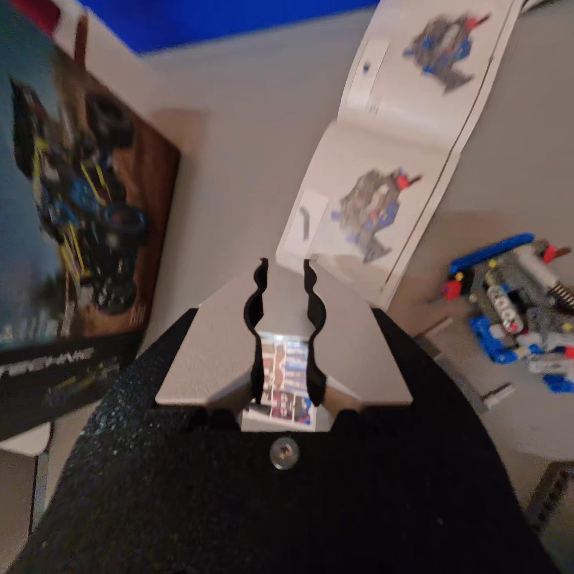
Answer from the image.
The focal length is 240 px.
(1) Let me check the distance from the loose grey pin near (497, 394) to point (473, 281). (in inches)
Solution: About 3.3 inches.
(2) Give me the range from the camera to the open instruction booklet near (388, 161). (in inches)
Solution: About 7.8 inches.
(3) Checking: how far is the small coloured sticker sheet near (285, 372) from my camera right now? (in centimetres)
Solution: About 21.3 centimetres.
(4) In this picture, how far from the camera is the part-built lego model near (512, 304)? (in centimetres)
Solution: About 15.7 centimetres.
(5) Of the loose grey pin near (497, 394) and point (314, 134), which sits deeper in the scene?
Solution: Point (314, 134).
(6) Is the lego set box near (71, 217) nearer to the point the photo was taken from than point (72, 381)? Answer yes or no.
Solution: Yes.
